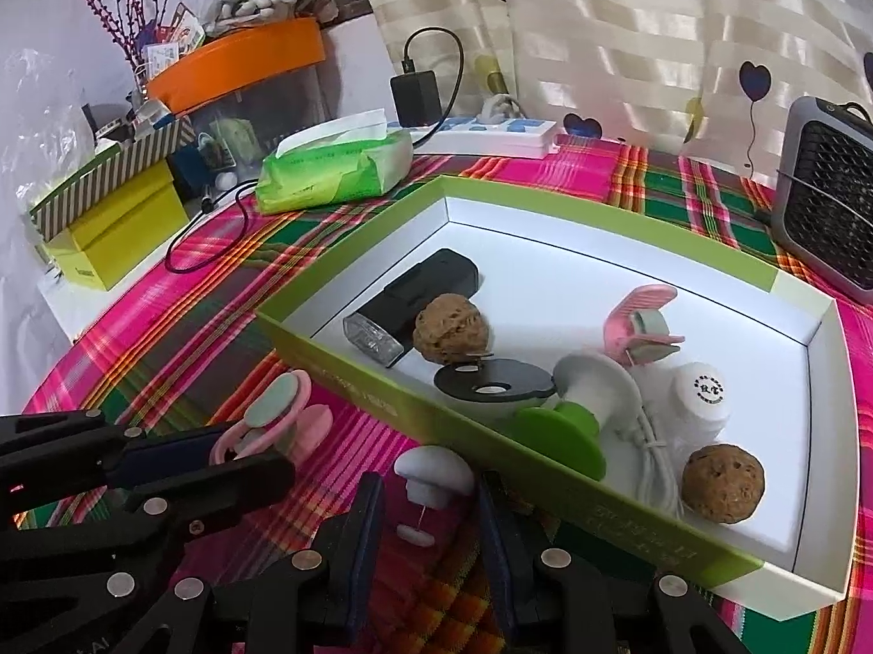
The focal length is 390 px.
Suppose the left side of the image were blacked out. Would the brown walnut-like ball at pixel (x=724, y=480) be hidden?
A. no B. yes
A. no

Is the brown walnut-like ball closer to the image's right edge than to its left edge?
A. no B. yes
B. yes

